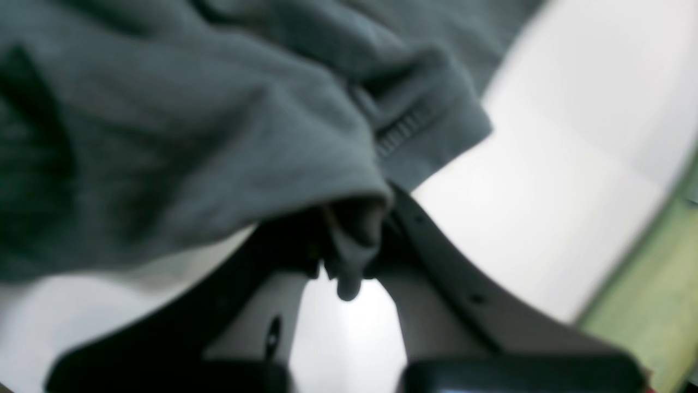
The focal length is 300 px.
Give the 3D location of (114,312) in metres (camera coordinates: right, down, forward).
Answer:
(-0.107, 0.052, 0.134)

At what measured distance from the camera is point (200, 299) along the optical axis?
0.184 ft

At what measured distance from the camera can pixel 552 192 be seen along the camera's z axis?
0.236 meters

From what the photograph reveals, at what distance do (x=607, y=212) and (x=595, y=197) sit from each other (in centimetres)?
3.2

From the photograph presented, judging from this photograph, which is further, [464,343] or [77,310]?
[77,310]

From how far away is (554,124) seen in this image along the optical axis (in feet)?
0.709

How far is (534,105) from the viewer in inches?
7.98

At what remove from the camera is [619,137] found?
25.3cm

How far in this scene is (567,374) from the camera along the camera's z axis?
3.7cm

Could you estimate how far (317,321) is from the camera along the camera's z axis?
0.179 meters

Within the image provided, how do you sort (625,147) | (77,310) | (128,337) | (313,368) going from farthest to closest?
(625,147) → (313,368) → (77,310) → (128,337)

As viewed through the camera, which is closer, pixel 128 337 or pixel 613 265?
pixel 128 337

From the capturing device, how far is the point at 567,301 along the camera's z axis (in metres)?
0.294

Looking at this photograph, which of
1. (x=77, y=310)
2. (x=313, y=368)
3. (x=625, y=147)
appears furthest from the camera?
(x=625, y=147)

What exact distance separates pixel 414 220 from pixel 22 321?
0.167 meters

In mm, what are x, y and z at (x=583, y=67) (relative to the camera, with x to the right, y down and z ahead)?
(167, -92, 212)

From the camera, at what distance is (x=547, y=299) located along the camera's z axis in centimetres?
27.8

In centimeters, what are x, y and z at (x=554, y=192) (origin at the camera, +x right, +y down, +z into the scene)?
(16.4, -0.3, 23.7)

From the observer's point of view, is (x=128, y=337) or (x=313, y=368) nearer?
(x=128, y=337)

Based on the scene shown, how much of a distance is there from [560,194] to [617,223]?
11.0 centimetres

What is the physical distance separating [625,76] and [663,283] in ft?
0.957

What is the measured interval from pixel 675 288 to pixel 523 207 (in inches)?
13.68

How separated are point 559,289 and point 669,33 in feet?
0.771
